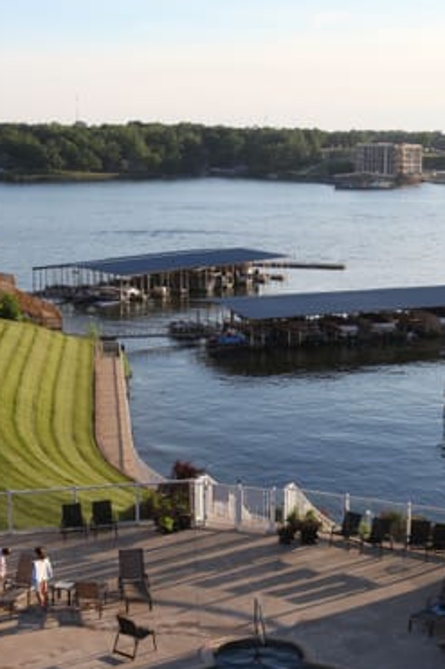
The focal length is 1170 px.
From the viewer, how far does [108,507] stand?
2548 cm

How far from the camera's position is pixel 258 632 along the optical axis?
20.5 metres

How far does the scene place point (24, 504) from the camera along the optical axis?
1285 inches

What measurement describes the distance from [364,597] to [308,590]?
43.4 inches

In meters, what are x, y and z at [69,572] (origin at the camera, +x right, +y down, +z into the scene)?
(-3.04, 4.73, 23.14)

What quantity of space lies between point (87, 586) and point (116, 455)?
74.9 ft

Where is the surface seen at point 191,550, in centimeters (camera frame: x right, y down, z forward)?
(-65, 457, 2452)

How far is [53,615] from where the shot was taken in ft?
70.4

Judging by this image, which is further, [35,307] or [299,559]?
[35,307]

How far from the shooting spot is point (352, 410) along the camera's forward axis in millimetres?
59968

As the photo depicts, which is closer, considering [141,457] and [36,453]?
[36,453]

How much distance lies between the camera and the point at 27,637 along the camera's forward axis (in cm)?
2048

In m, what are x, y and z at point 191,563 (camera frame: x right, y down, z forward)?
(-0.63, 4.69, 23.81)

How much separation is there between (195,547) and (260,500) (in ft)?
9.27

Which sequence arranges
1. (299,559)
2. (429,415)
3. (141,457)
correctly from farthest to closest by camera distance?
(429,415)
(141,457)
(299,559)

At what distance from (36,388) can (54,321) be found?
24123 mm

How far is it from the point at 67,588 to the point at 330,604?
4935 millimetres

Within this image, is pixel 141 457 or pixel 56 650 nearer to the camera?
pixel 56 650

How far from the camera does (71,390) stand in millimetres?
54150

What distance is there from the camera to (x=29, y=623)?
21129mm

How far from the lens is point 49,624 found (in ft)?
69.1

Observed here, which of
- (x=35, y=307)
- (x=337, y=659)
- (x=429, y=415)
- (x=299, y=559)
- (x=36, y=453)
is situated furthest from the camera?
(x=35, y=307)

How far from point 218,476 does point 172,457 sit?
4020 millimetres
